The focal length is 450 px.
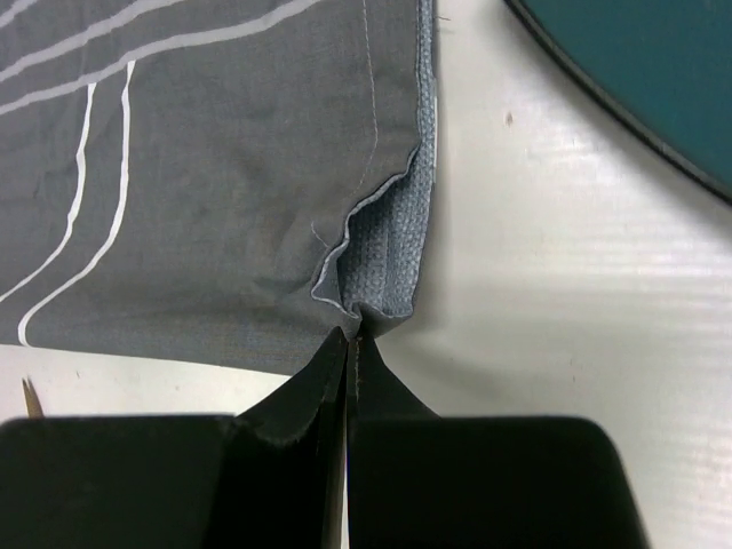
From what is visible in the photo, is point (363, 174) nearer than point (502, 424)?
No

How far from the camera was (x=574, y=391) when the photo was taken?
0.488 feet

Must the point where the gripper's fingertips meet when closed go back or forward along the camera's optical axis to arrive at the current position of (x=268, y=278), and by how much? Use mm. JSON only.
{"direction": "forward", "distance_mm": 44}

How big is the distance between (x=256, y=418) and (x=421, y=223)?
0.334 ft

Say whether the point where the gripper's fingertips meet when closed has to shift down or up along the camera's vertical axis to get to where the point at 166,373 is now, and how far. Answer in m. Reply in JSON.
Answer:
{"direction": "down", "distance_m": 0.033}

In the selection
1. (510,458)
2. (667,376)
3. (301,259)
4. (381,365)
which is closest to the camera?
(510,458)

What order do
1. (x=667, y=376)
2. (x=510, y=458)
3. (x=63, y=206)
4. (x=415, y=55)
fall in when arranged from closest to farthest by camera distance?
(x=510, y=458)
(x=667, y=376)
(x=415, y=55)
(x=63, y=206)

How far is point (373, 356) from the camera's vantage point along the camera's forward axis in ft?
0.375

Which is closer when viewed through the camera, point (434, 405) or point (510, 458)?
point (510, 458)

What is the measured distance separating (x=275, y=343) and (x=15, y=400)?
10.56 inches

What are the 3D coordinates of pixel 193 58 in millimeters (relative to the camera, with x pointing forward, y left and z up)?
(213, 83, 104)

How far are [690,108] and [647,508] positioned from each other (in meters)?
0.121

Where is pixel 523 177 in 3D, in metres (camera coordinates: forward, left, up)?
(0.149, -0.051, 0.033)

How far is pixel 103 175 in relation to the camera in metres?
0.254

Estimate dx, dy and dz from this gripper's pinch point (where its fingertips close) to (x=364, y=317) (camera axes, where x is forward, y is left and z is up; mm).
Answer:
(6, -4, 6)

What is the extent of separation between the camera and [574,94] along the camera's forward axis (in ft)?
0.457

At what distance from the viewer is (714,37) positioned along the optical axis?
0.115m

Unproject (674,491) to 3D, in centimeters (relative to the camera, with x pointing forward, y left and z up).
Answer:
(13.9, -9.5, -6.6)

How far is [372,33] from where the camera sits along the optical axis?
0.164m

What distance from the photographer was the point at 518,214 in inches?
5.93

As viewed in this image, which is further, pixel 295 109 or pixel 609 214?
pixel 295 109

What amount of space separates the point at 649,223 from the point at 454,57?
0.083m

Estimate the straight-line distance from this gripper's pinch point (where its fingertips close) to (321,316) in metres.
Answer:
0.030

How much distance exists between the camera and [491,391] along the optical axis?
161mm

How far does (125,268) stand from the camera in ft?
0.808

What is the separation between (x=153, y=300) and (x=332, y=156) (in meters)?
0.129
